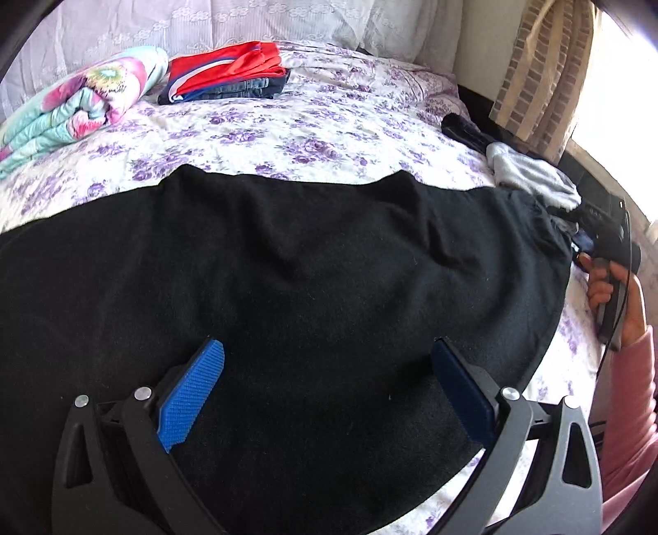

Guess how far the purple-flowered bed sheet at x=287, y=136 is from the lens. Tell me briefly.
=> Somewhere near 10.4 in.
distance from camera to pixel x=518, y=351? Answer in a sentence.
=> It's 4.9 in away.
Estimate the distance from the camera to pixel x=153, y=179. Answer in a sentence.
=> The depth is 6.7 in.
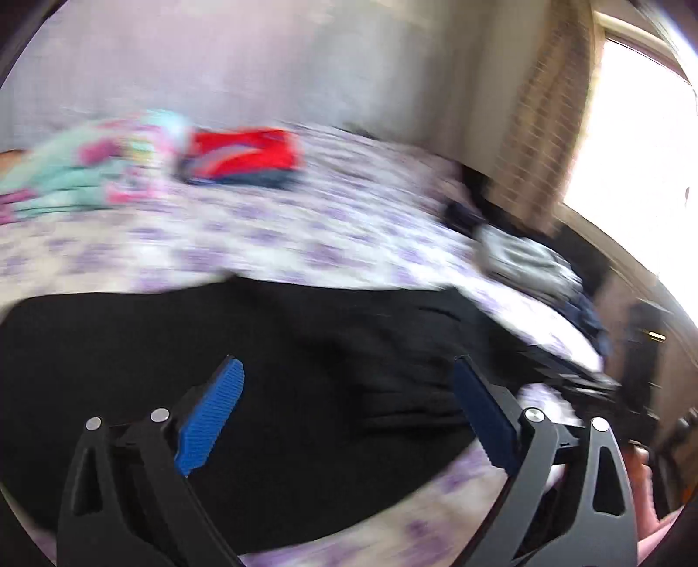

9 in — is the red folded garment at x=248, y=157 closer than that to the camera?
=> no
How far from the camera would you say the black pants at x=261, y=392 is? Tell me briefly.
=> Roughly 6.9 in from the viewpoint.
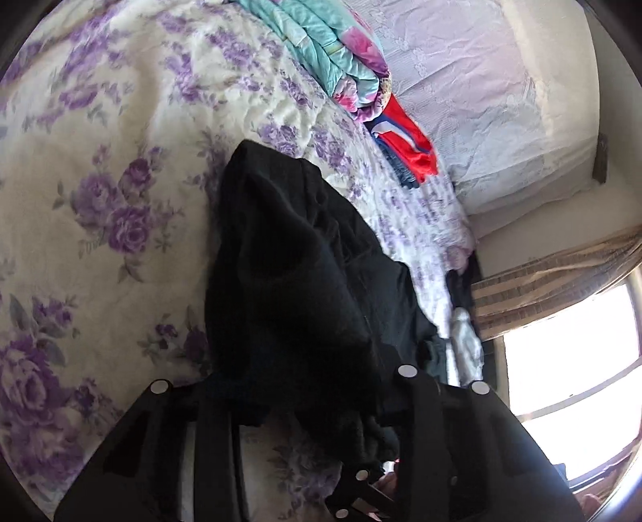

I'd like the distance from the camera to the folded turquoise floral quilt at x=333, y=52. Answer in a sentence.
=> The depth is 10.5 in.
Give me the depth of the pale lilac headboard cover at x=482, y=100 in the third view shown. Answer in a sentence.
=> It's roughly 22.4 in from the lens.
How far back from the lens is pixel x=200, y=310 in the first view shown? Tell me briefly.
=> Close to 4.1 in.
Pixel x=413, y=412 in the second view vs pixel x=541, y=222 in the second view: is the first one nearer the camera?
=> yes
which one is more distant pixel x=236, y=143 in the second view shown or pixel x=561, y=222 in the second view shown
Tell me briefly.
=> Probably pixel x=561, y=222 in the second view shown.
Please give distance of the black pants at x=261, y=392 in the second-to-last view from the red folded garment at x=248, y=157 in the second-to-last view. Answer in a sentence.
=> They're about 18.6 in apart.
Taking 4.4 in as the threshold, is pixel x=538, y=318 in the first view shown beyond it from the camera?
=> yes
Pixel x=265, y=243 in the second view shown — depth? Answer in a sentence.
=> Its depth is about 13.8 in.
